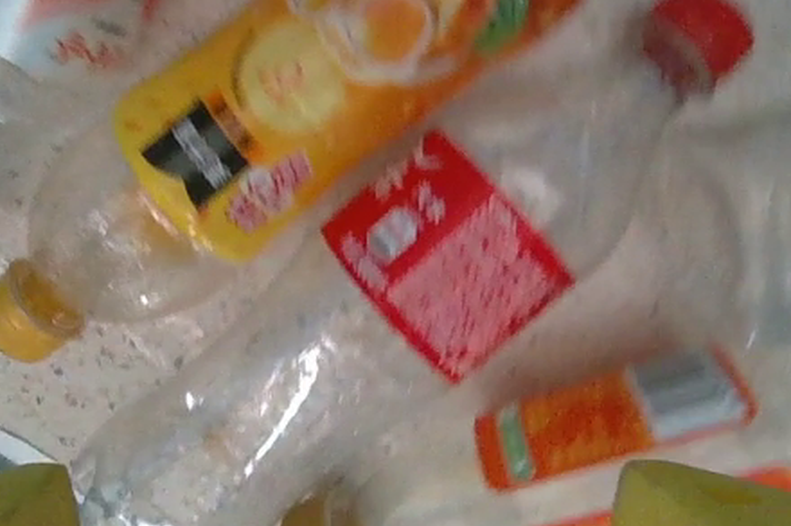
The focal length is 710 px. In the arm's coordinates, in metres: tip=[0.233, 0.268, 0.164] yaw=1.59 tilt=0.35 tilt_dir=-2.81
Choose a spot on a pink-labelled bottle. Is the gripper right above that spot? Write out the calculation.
Pink-labelled bottle: pixel (416, 291)
Where the gripper would land: (382, 323)
Gap right in the picture ≈ 0.009 m
Gap up in the picture ≈ 0.009 m
Picture right, in the arm's axes = (cos(yaw), sin(yaw)) = (cos(1.59), sin(1.59)) = (-0.019, 1.000)
Picture up, in the arm's axes = (-sin(yaw), cos(yaw)) = (-1.000, -0.019)
Move = gap right · picture right + gap up · picture up = 0.009 · (-0.019, 1.000) + 0.009 · (-1.000, -0.019) = (-0.009, 0.009) m
New position = tip + move = (0.233, 0.268) + (-0.009, 0.009) = (0.224, 0.277) m
Length of the move = √((-0.009)² + 0.009²) = 0.013 m
Lined up (within 0.02 m)? 0.013 < 0.02, so yes
